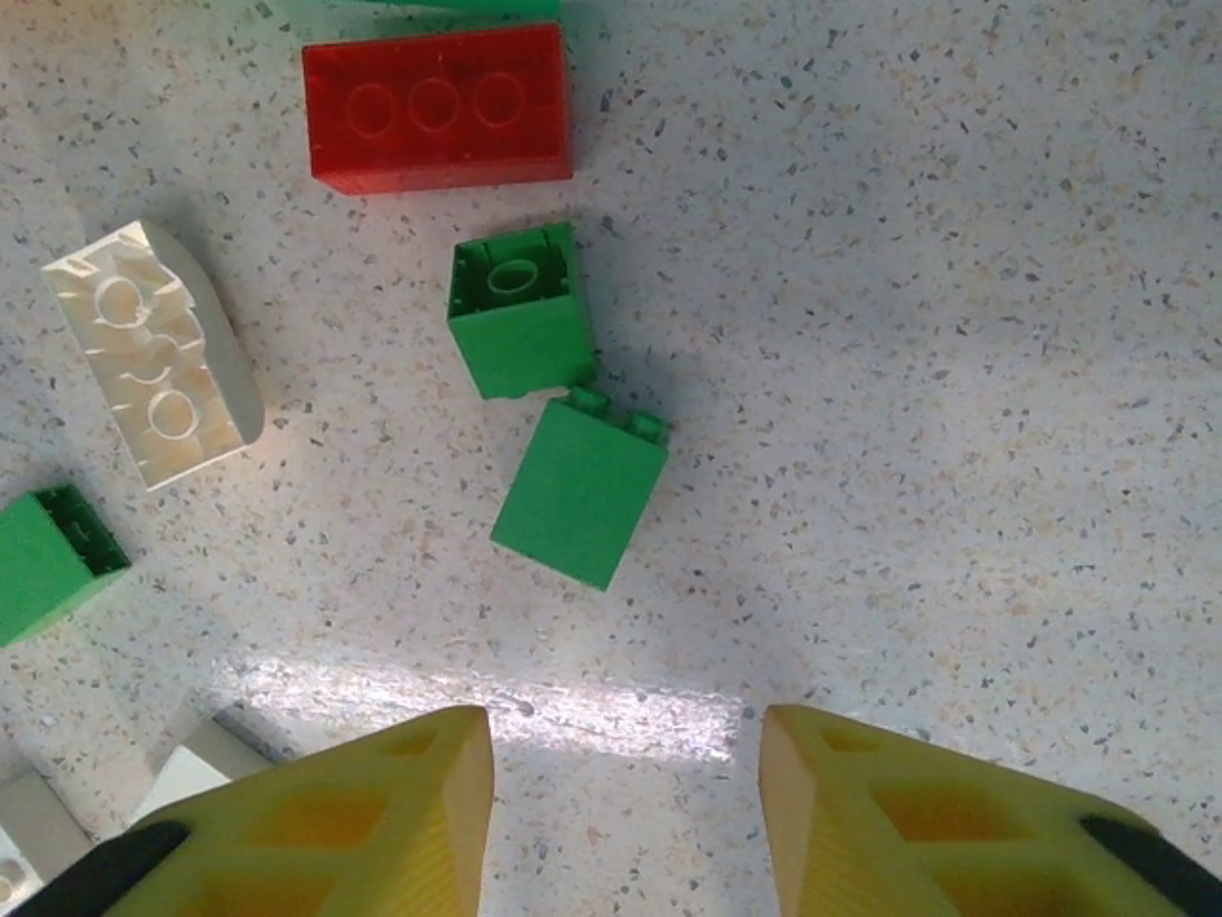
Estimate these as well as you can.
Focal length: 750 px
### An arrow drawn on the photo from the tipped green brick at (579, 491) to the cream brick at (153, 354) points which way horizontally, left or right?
Left.

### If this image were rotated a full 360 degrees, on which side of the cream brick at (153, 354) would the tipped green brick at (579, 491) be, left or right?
Right.

